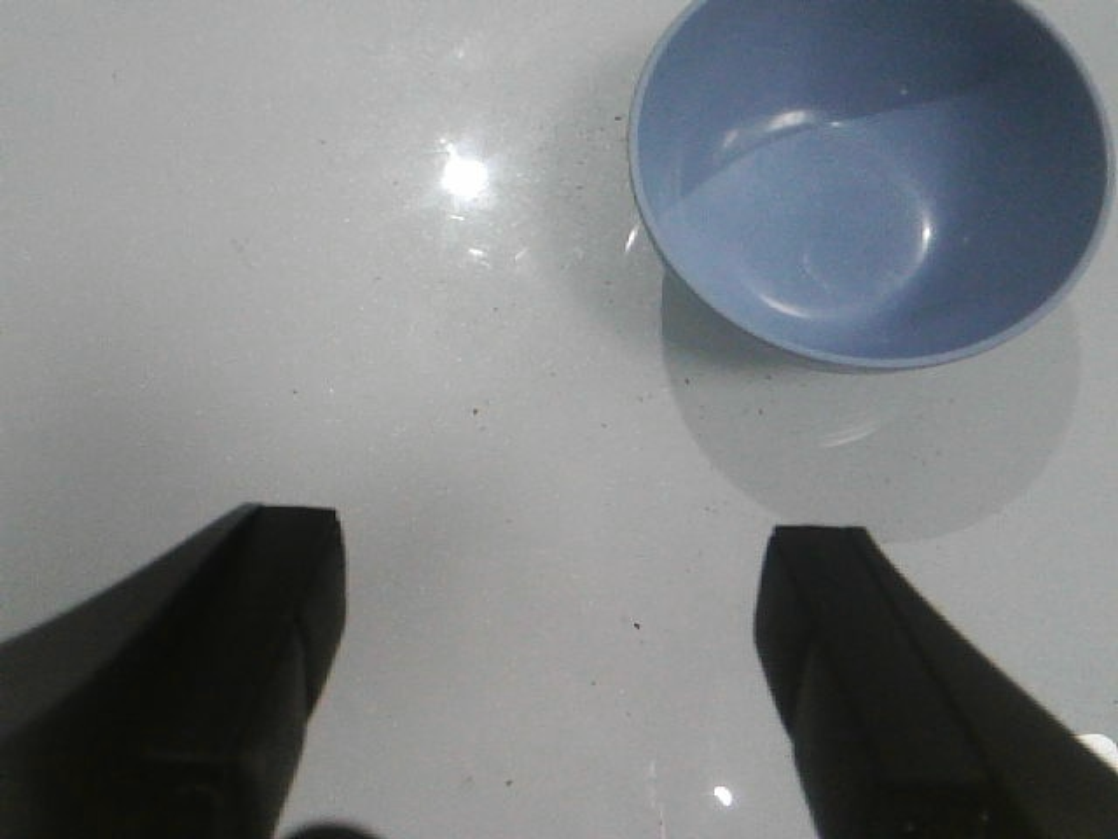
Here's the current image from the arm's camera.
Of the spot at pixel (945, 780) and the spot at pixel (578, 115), the spot at pixel (945, 780) is higher.
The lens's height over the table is 27.8 centimetres.
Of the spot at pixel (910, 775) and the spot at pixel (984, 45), the spot at pixel (910, 775) is higher.
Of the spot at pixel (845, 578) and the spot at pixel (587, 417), the spot at pixel (587, 417) is lower.
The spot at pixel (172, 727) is 19.8 centimetres above the table.
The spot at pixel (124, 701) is 20.1 centimetres above the table.
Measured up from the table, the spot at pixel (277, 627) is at 18.7 centimetres.
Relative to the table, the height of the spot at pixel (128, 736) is 20.1 centimetres.
